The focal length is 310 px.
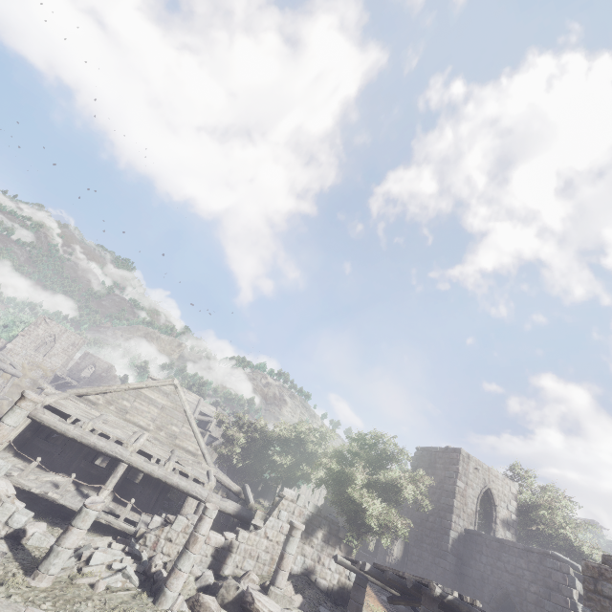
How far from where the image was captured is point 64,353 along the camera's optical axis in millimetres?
39906

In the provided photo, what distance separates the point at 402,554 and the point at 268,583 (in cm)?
1500

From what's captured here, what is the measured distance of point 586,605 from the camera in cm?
852

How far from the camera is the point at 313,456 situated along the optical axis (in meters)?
28.7

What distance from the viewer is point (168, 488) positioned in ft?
53.1

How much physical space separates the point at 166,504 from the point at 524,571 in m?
20.5

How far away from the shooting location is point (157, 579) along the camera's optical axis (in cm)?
1006

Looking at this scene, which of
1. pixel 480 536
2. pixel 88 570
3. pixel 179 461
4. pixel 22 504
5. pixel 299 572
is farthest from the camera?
pixel 480 536

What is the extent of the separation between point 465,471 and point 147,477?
19927 mm

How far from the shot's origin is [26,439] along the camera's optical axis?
14.3 meters

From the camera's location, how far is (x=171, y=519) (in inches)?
482

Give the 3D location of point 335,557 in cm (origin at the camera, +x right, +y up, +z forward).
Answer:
(121, -1041, 1269)

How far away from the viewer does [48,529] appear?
39.7 feet

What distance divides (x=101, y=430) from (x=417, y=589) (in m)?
14.2

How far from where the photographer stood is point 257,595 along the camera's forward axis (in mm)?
9891

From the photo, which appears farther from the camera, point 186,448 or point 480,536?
point 480,536

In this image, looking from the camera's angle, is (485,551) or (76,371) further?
(76,371)

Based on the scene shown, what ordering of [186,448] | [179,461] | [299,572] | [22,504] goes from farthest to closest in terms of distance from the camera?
1. [186,448]
2. [179,461]
3. [299,572]
4. [22,504]

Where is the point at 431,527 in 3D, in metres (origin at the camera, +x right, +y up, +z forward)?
(8.21, -14.46, 19.98)

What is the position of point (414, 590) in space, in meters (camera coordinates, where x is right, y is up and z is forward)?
(3.51, -9.20, 9.89)

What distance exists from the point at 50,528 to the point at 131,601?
5934 mm

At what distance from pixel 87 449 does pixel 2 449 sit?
3361 millimetres

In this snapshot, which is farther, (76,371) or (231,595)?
(76,371)
